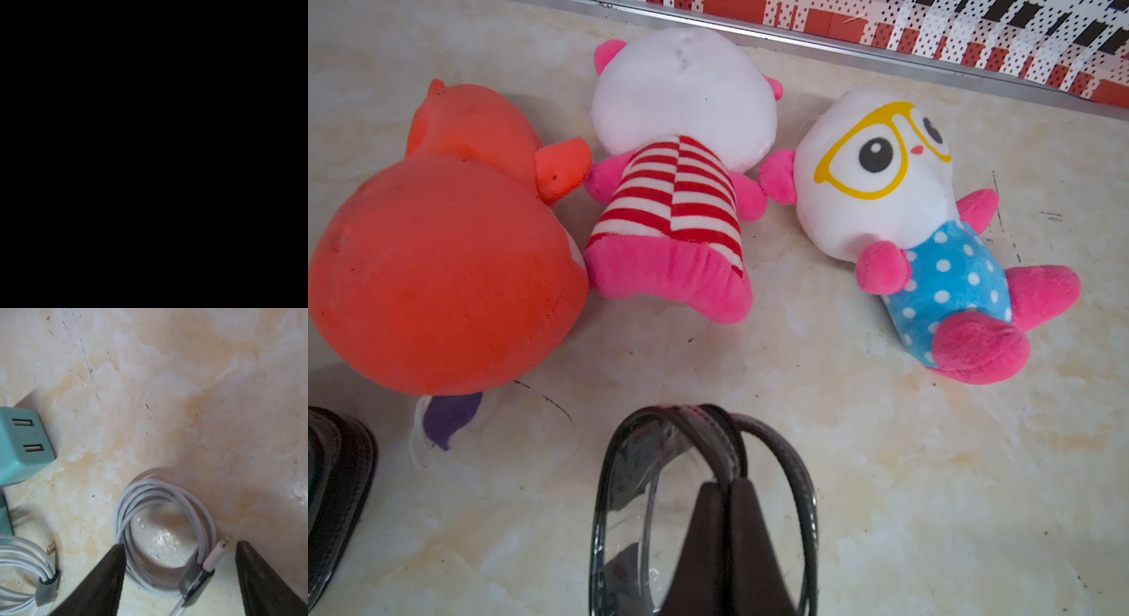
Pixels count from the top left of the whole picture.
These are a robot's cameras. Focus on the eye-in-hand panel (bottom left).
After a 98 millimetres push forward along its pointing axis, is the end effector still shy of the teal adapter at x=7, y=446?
No.

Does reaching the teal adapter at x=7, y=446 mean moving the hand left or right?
Left.

